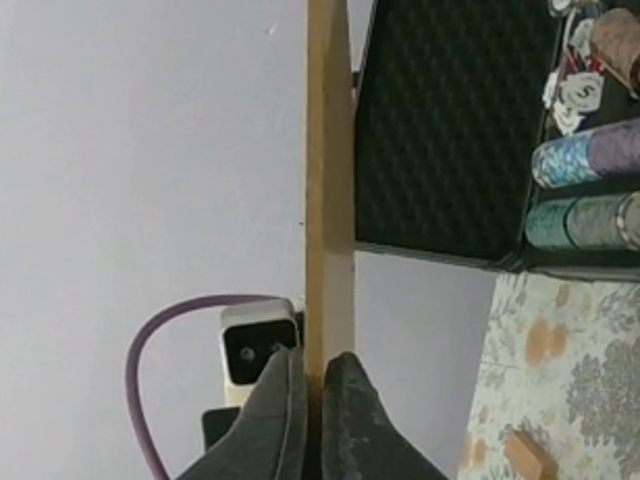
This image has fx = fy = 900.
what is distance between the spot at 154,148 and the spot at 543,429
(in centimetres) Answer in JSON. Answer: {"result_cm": 46.2}
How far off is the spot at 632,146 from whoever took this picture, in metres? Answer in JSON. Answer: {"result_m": 0.587}
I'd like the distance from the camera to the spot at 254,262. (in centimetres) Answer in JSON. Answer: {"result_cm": 92.8}
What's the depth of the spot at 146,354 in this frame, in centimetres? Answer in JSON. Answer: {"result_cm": 90.8}
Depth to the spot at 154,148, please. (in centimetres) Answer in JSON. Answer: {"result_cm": 91.1}
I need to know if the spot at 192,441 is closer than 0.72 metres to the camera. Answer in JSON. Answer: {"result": false}
